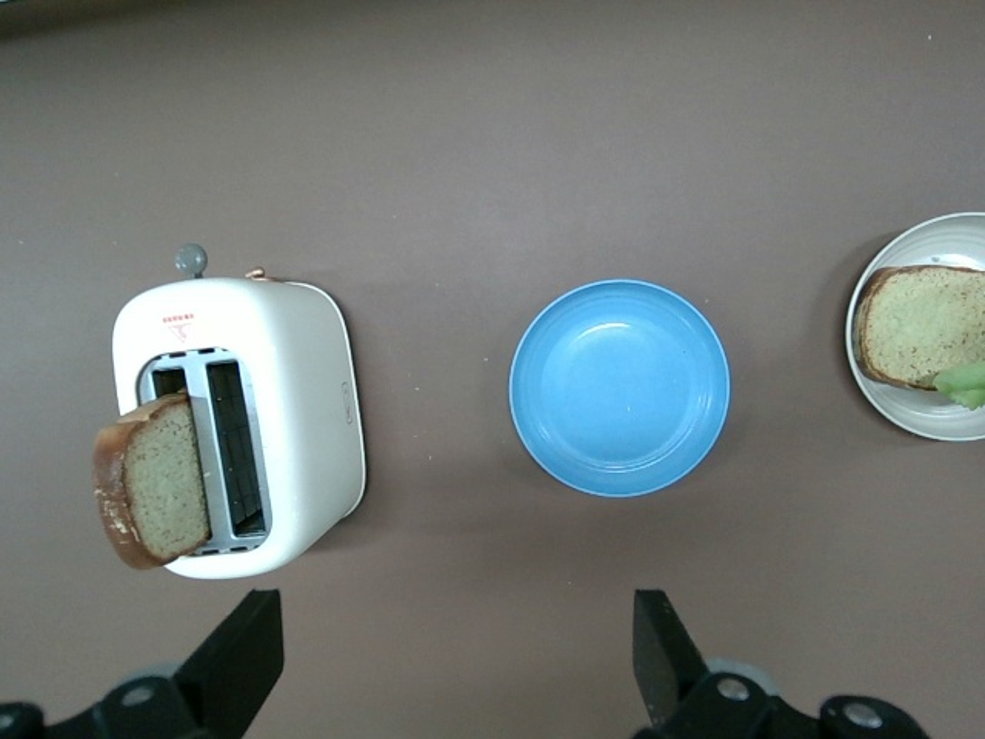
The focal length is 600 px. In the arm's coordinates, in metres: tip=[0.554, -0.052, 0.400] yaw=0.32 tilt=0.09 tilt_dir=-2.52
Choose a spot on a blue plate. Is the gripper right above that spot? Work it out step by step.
Blue plate: at (621, 368)
Spot straight below the gripper: (523, 393)
Error right in the picture ≈ 0.090 m
Error up in the picture ≈ 0.021 m
Picture right, in the arm's axes = (cos(yaw), sin(yaw)) = (cos(0.32), sin(0.32)) = (0.949, 0.315)
Picture up, in the arm's axes = (-sin(yaw), cos(yaw)) = (-0.315, 0.949)
Move = error right · picture right + error up · picture up = 0.090 · (0.949, 0.315) + 0.021 · (-0.315, 0.949) = (0.079, 0.048) m
Goal = tip + move = (0.554, -0.052) + (0.079, 0.048) = (0.633, -0.004) m
Distance to move = √(0.079² + 0.048²) = 0.092 m
Lined up (within 0.02 m)? 0.092 ≥ 0.02, so no
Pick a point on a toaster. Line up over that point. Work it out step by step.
Toaster: at (254, 345)
Spot straight below the gripper: (523, 393)
Error right in the picture ≈ -0.181 m
Error up in the picture ≈ 0.057 m
Picture right, in the arm's axes = (cos(yaw), sin(yaw)) = (cos(0.32), sin(0.32)) = (0.949, 0.315)
Picture up, in the arm's axes = (-sin(yaw), cos(yaw)) = (-0.315, 0.949)
Move = error right · picture right + error up · picture up = -0.181 · (0.949, 0.315) + 0.057 · (-0.315, 0.949) = (-0.190, -0.003) m
Goal = tip + move = (0.554, -0.052) + (-0.190, -0.003) = (0.364, -0.055) m
Distance to move = √((-0.190)² + (-0.003)²) = 0.190 m
Already lined up (within 0.02 m)? 0.190 ≥ 0.02, so no
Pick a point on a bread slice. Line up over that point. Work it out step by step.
Bread slice: at (145, 458)
Spot straight below the gripper: (523, 393)
Error right in the picture ≈ -0.231 m
Error up in the picture ≈ -0.010 m
Picture right, in the arm's axes = (cos(yaw), sin(yaw)) = (cos(0.32), sin(0.32)) = (0.949, 0.315)
Picture up, in the arm's axes = (-sin(yaw), cos(yaw)) = (-0.315, 0.949)
Move = error right · picture right + error up · picture up = -0.231 · (0.949, 0.315) + (-0.010) · (-0.315, 0.949) = (-0.216, -0.082) m
Goal = tip + move = (0.554, -0.052) + (-0.216, -0.082) = (0.338, -0.134) m
Distance to move = √((-0.216)² + (-0.082)²) = 0.231 m
Already lined up (within 0.02 m)? 0.231 ≥ 0.02, so no
